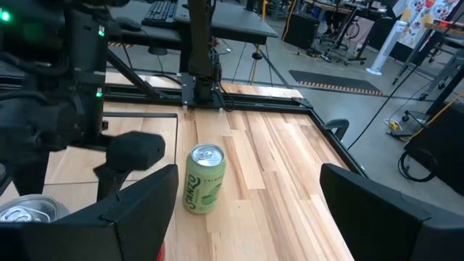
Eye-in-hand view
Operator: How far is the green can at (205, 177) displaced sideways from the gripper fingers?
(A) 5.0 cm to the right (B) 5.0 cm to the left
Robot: B
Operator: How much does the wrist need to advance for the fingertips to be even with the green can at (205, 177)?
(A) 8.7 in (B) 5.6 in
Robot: A
